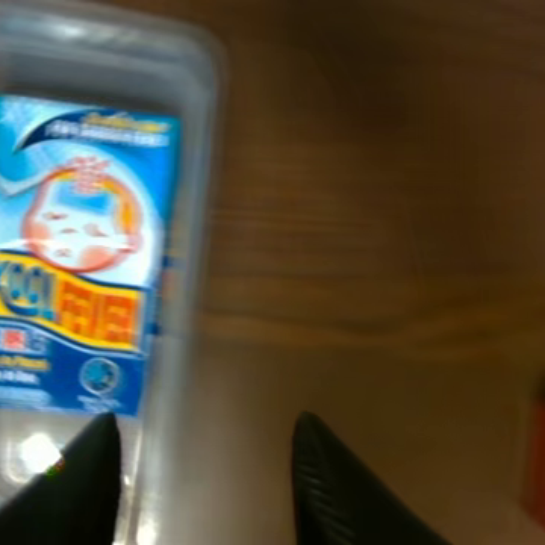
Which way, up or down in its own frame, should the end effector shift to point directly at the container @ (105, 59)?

up

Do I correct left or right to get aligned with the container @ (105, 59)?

left

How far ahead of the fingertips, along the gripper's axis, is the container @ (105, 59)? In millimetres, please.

249 mm

